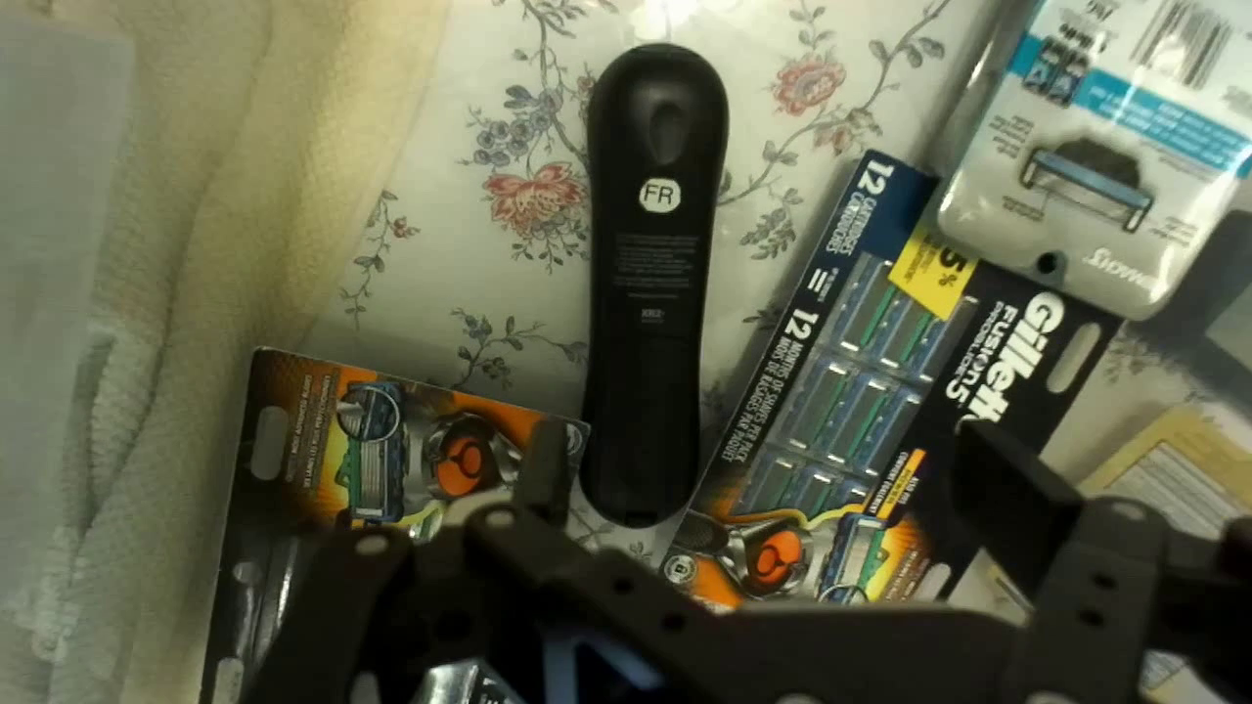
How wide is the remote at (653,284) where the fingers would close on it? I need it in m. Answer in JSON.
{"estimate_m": 0.044}
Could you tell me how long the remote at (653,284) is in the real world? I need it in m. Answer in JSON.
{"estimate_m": 0.192}
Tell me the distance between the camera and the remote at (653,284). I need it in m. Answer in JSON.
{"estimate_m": 0.269}
